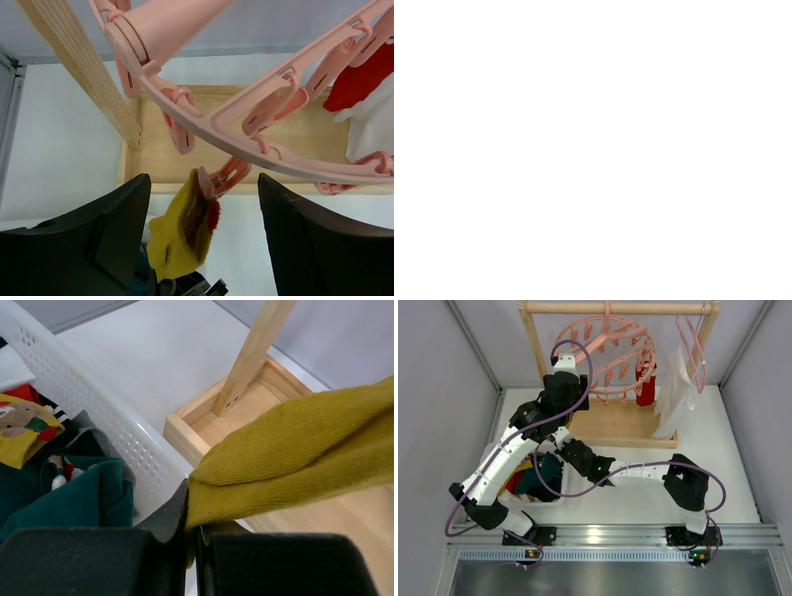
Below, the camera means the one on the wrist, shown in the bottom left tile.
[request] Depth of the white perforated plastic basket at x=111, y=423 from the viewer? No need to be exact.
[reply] 27 centimetres
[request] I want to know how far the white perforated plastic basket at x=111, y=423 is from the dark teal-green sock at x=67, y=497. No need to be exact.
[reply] 11 centimetres
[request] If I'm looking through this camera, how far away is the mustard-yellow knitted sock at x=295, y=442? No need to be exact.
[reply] 7 centimetres
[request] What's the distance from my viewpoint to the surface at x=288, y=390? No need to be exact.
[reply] 42 centimetres
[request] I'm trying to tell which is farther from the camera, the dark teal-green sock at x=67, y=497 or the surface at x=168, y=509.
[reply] The dark teal-green sock at x=67, y=497
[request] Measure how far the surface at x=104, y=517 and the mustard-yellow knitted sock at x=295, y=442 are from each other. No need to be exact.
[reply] 17 centimetres
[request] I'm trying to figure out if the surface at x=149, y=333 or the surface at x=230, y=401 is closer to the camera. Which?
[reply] The surface at x=230, y=401
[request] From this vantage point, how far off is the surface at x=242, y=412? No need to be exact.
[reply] 41 centimetres
